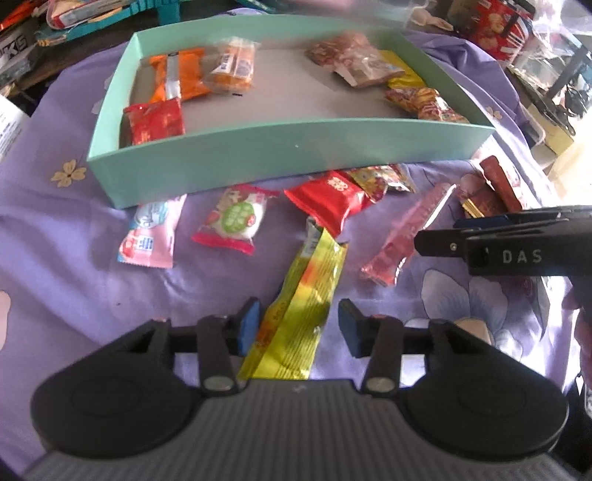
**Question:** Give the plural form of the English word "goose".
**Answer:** Geese

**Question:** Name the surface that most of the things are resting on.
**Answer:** A purple floral cloth

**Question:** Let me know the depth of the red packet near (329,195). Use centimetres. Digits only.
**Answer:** 19.8

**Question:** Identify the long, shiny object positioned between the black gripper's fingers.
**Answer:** It is a long wrapped packet, probably a candy or snack.

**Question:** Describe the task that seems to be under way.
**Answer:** The gripper seems to be picking up wrapped items, perhaps to sort them into or out of a container.

